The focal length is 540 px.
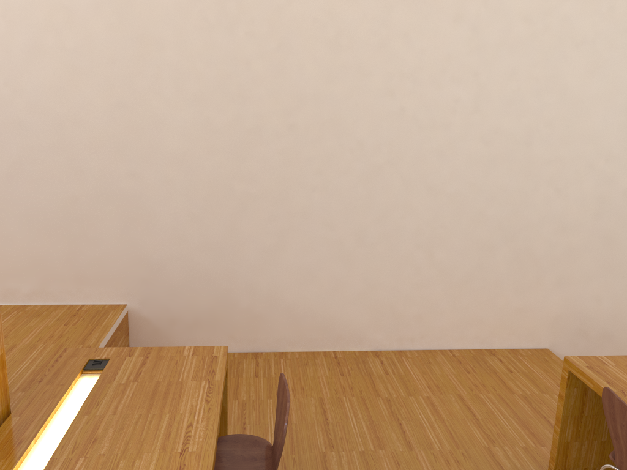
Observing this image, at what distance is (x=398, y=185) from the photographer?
3.82 metres

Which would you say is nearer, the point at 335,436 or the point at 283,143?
the point at 335,436

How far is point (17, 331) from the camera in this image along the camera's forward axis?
3.29m

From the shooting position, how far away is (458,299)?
406 cm

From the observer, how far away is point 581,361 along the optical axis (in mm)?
2583

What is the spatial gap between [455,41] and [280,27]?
1.17 metres

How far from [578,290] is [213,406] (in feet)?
10.4

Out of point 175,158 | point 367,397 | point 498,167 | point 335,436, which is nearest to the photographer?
point 335,436

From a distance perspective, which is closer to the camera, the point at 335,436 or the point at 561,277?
the point at 335,436

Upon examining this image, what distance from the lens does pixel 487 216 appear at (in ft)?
12.9

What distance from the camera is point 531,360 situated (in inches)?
157

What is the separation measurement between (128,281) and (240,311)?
806mm

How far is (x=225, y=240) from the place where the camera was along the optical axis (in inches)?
149

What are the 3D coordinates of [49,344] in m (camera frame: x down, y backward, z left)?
(0.63, -3.12, 1.51)

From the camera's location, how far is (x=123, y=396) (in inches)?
84.1

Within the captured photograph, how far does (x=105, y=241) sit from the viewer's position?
370cm

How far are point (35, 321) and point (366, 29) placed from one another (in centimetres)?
285

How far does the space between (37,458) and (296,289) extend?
2299mm

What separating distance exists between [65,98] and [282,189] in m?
1.51

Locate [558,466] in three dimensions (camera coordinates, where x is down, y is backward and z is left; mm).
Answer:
(1162, -2722, -1229)

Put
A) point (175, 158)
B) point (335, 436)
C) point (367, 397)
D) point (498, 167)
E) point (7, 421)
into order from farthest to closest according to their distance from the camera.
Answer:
point (498, 167) → point (175, 158) → point (367, 397) → point (335, 436) → point (7, 421)

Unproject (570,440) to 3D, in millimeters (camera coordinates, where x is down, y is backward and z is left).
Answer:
(1020, -2695, -1278)
